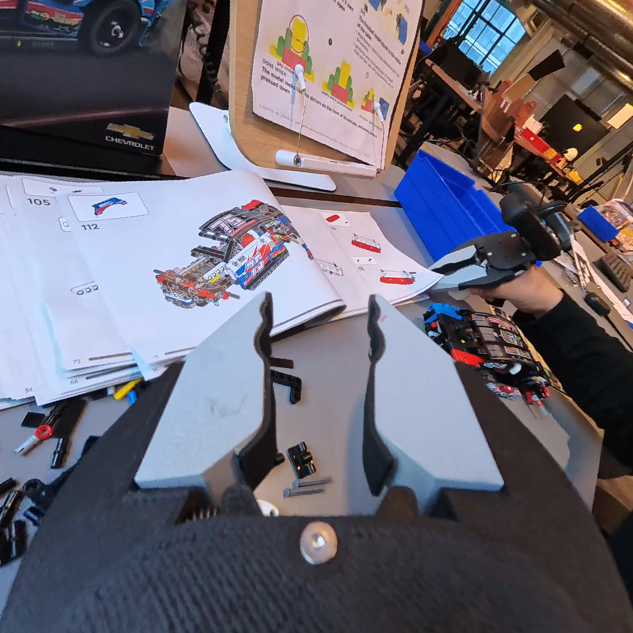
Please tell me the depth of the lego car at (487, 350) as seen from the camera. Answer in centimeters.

Approx. 38.3 centimeters

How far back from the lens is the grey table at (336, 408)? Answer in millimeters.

Approx. 291 millimeters

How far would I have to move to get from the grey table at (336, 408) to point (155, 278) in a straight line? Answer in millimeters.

Approx. 193 millimeters

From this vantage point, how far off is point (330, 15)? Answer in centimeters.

Approx. 36.0 centimeters

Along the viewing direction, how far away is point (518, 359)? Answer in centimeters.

Approx. 38.8 centimeters

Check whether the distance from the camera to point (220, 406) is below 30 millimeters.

No

